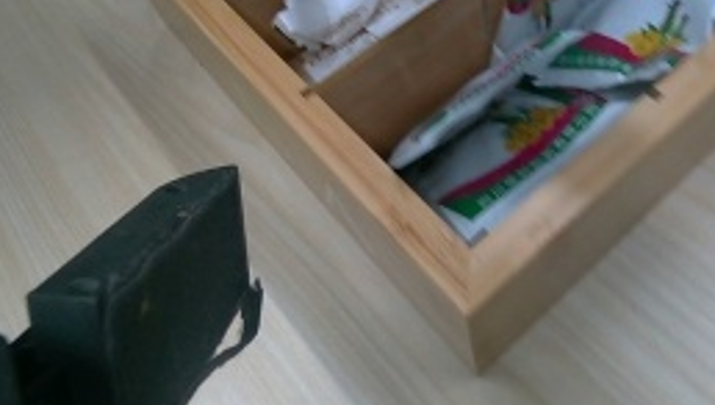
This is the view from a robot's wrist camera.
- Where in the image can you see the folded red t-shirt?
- I can't tell, because I don't see any folded red t-shirt.
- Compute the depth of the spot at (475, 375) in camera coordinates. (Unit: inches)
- 8.0 inches
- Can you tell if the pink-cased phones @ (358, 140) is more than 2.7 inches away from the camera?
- This photo doesn't show any pink-cased phones.
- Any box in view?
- yes
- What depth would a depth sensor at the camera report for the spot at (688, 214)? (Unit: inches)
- 8.4 inches
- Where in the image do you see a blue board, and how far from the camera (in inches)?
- I don't see any blue board in this image.
